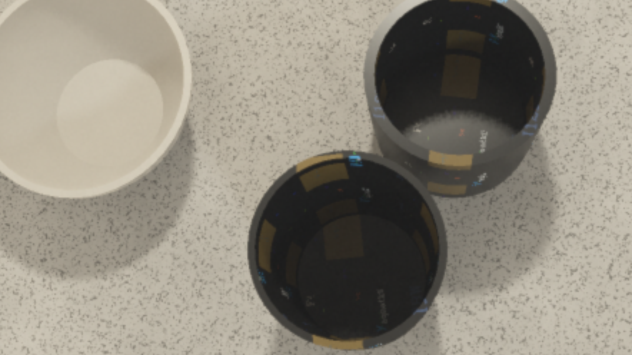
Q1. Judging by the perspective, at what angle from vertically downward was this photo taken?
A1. 13 degrees

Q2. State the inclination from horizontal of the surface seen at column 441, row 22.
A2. 89 degrees

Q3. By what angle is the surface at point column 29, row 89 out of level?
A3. 62 degrees

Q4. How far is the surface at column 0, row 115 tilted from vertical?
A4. 21 degrees

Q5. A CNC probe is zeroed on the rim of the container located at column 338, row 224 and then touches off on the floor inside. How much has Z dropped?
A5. 94 mm

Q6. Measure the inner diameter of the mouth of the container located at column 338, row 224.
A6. 62 mm

